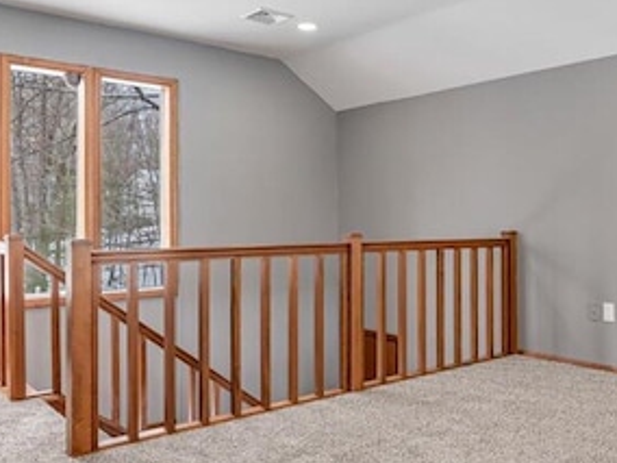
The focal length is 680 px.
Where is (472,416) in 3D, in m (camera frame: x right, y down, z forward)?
(0.83, 0.92, 3.40)

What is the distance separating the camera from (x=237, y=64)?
19.1ft

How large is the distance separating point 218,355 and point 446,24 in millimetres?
3186

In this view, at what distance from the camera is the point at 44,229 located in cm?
497

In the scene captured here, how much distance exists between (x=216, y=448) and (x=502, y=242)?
2.73m

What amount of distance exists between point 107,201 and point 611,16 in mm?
3724

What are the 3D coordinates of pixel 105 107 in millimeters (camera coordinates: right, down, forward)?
(-1505, -938, 5226)

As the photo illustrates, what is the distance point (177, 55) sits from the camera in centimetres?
548

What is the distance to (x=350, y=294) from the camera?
12.9ft

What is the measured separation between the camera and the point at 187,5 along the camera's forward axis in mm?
4590

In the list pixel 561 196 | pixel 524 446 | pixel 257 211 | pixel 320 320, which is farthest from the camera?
pixel 257 211

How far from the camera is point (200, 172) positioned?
18.5 feet

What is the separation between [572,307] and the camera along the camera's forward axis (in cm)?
464

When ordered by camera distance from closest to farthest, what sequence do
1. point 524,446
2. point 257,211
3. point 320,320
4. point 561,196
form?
point 524,446 → point 320,320 → point 561,196 → point 257,211

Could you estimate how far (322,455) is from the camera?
2920 millimetres

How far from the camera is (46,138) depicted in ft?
16.4

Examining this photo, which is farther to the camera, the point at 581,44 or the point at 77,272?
the point at 581,44

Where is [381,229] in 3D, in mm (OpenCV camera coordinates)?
(678, -27, 6177)

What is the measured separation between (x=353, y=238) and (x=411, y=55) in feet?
6.57

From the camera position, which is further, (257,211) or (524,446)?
(257,211)

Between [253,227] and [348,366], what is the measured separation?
7.47 feet

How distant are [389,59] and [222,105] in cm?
145

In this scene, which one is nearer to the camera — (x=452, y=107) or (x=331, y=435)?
(x=331, y=435)
